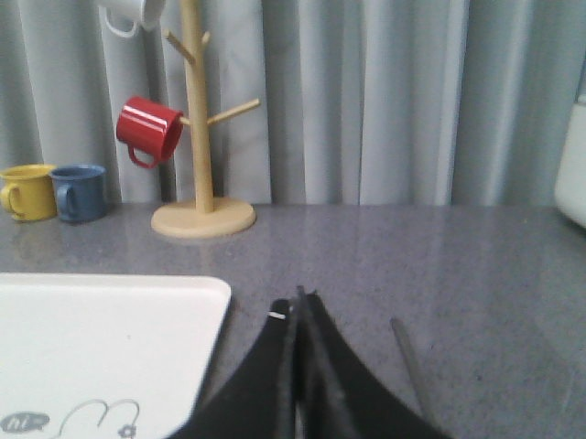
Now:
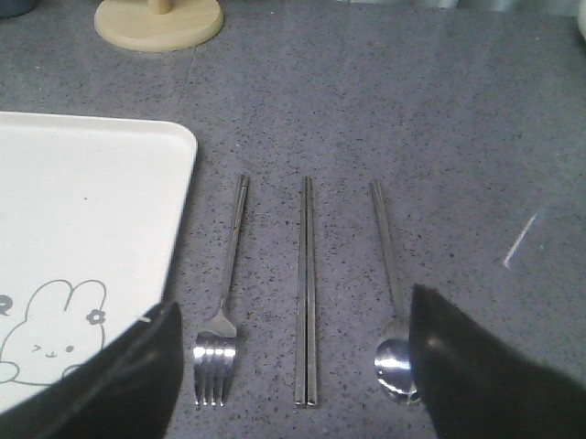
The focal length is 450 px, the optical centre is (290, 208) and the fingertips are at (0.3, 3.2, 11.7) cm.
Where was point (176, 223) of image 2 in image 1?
[208, 353]
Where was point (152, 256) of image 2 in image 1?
[185, 380]
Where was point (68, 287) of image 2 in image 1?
[103, 407]
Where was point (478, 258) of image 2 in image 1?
[507, 379]
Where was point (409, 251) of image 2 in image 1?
[437, 375]
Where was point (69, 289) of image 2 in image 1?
[104, 408]
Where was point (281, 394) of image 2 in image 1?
out of view
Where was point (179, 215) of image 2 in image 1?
[211, 346]
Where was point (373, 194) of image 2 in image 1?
[394, 329]
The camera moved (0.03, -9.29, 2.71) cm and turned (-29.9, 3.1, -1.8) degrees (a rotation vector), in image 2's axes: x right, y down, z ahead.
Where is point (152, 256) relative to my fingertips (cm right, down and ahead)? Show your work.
Match in image 1: (185, 380)
Lens distortion: small
Without the rotation = (185, 380) rotated by (29.9, -3.1, 1.8) degrees = (163, 134)
Disparity in y = 134 − 256 = -122 px
Pixels from centre = 134 − 208 = -74 px
Depth = (focal length × move down − pixels from centre × move ahead) ÷ disparity = (450 × (-9.29) − (-74) × 2.71) ÷ (-122) = (-4180.5 − (-200.54)) ÷ (-122) = -3979.96 ÷ (-122) = 32.6 cm
Right of the camera = (x − centre x) × depth ÷ focal length = (152 − 290) × 32.6 ÷ 450 = -10.0 cm
Down from the camera = (y − centre y) × depth ÷ focal length = (256 − 208) × 32.6 ÷ 450 = 3.5 cm
From the fingertips = (right, down, depth) − fingertips = (-10.0, 3.5, 32.6) − (0.3, 3.2, 11.7) = (-10.3, 0.3, 20.9) cm
Would closing now pinch that exact spot? no
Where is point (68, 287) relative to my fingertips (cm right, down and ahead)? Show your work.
Match in image 1: (103, 407)
Lens distortion: small
Without the rotation = (103, 407) rotated by (29.9, -3.1, 1.8) degrees = (87, 156)
Disparity in y = 156 − 287 = -131 px
Pixels from centre = 156 − 208 = -52 px
Depth = (focal length × move down − pixels from centre × move ahead) ÷ disparity = (450 × (-9.29) − (-52) × 2.71) ÷ (-131) = (-4180.5 − (-140.92)) ÷ (-131) = -4039.58 ÷ (-131) = 30.8 cm
Right of the camera ≈ -15.0 cm
Down from the camera ≈ 5.3 cm
From the fingertips = (right, down, depth) − fingertips = (-15.0, 5.3, 30.8) − (0.3, 3.2, 11.7) = (-15.3, 2.1, 19.1) cm
Would closing now pinch that exact spot? no
